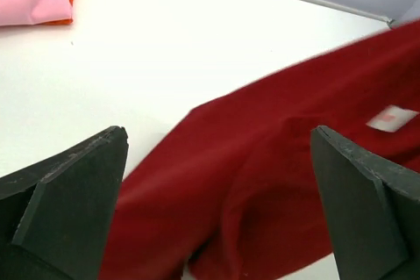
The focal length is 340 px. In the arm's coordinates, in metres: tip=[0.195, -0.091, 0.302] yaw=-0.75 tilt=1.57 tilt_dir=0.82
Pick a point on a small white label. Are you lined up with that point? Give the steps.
Small white label: pixel (392, 117)
Going straight down, the gripper lands at: (116, 273)
Offset right in the image: about 0.152 m
Offset up in the image: about 0.069 m
Image right, in the arm's axes = (cos(yaw), sin(yaw)) = (cos(-0.75), sin(-0.75)) = (0.732, -0.682)
Image up, in the arm's axes = (-sin(yaw), cos(yaw)) = (0.682, 0.732)
Move = offset right * image right + offset up * image up = 0.152 * (0.732, -0.682) + 0.069 * (0.682, 0.732) = (0.158, -0.053) m
New position = tip + move = (0.195, -0.091) + (0.158, -0.053) = (0.353, -0.144) m
Length of the move = sqrt(0.158^2 + (-0.053)^2) = 0.167 m
Lined up (within 0.02 m)? 0.167 >= 0.02, so no
